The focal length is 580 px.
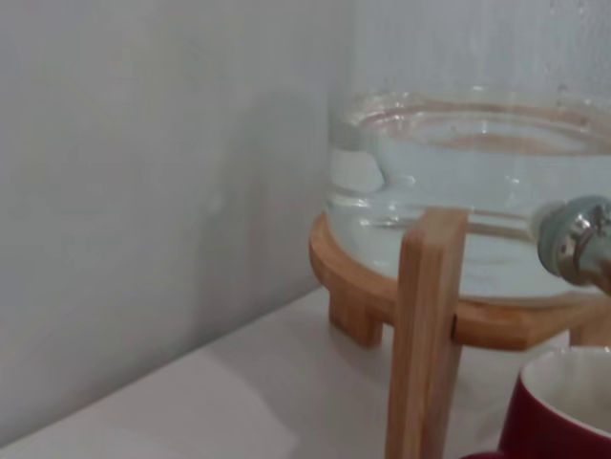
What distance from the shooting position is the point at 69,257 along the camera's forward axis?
11.55 inches

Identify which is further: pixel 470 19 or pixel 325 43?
pixel 325 43

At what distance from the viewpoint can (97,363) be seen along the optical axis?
0.324 metres

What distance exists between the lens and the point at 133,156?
0.990 feet

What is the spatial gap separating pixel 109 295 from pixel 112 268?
1.5cm

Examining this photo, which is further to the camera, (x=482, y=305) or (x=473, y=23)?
(x=473, y=23)

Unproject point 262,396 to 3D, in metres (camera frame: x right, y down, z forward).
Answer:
(-0.020, 0.091, 0.322)

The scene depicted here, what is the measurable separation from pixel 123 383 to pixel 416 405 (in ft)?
0.646

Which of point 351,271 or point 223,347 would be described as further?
point 223,347

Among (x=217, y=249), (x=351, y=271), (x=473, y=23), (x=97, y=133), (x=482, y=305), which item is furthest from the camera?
(x=217, y=249)

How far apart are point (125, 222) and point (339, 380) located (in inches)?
5.85

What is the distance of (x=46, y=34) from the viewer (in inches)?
10.02

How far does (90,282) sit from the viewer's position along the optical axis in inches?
12.04

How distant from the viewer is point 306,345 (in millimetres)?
365

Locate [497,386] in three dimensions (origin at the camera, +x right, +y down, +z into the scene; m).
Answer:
(0.113, 0.088, 0.333)

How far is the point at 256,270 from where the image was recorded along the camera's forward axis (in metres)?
0.393

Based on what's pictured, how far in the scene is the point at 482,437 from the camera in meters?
0.296

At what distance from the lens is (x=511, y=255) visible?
218mm

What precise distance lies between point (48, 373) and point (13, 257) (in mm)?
68

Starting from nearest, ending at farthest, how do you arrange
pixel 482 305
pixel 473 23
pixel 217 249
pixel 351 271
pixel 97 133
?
pixel 482 305 < pixel 351 271 < pixel 97 133 < pixel 473 23 < pixel 217 249

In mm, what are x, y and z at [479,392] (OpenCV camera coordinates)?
(101, 90, 329)

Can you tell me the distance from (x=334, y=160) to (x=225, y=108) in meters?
0.109

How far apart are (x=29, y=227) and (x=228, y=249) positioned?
0.411 feet
